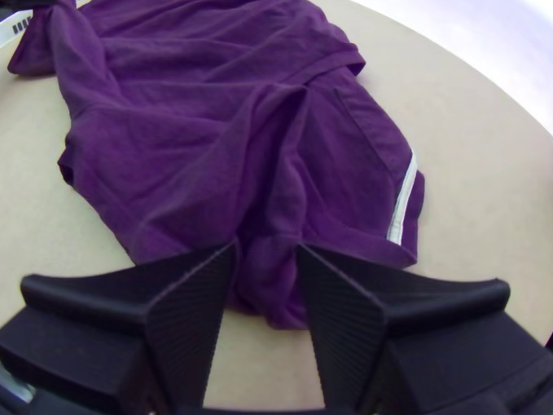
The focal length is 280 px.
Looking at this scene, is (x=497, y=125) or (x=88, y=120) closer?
(x=88, y=120)

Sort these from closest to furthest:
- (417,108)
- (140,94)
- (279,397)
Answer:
(279,397) → (140,94) → (417,108)

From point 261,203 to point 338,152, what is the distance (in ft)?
0.210

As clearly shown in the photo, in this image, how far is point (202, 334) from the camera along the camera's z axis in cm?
7.5

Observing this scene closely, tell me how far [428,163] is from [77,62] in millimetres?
308

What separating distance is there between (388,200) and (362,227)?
22 mm

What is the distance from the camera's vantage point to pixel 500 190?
18.5cm

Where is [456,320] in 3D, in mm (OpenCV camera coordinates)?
(33, 22, 41)

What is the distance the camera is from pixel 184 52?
19.9 centimetres

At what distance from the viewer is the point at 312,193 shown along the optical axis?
161 millimetres

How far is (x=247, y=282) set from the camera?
123mm

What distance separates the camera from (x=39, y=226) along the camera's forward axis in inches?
5.65

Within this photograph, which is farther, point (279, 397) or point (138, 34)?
point (138, 34)

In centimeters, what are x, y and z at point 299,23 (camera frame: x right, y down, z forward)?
(2.1, -16.0, 20.6)

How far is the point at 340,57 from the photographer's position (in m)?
0.201

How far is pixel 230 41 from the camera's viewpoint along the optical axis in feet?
0.715

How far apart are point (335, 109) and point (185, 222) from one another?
0.123 meters

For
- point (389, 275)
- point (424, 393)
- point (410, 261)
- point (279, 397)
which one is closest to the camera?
point (424, 393)

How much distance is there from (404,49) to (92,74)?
1.140ft

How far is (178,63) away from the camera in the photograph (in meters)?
0.198

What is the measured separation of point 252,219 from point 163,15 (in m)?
0.280

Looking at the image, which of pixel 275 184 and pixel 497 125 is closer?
pixel 275 184

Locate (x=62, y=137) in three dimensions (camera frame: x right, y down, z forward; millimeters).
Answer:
(-183, -55, 182)
